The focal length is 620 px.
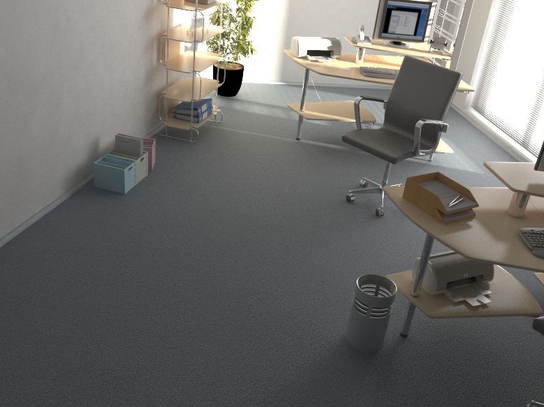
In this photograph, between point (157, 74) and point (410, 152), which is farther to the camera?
point (157, 74)

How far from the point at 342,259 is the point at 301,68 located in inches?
149

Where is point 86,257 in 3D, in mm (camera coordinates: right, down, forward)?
(-1127, 330, 3740)

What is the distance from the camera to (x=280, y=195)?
15.6 feet

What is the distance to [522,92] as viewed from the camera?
6024 millimetres

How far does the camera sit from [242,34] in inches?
255

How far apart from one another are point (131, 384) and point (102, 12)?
2676 mm

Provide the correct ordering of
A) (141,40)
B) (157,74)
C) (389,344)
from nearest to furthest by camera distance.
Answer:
(389,344)
(141,40)
(157,74)

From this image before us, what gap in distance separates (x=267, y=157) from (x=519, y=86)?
8.69 feet

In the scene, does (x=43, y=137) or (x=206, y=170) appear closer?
(x=43, y=137)

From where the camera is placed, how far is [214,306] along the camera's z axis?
3.45 metres

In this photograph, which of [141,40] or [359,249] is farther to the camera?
[141,40]

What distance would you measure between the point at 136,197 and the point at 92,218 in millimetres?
420

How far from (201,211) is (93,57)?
1.31 m

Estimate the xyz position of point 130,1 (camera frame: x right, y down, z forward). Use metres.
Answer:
(-1.06, -1.51, 4.68)

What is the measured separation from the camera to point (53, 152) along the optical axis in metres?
4.13

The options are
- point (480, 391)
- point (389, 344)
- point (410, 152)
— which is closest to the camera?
point (480, 391)

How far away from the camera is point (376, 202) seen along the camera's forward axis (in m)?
4.82

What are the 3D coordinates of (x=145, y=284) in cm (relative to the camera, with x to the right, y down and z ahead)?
(-73, 47, 356)

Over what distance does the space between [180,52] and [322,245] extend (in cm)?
248

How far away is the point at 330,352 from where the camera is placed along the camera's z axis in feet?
10.5

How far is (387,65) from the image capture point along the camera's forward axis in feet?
18.6

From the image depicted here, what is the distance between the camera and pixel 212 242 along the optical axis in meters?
4.04
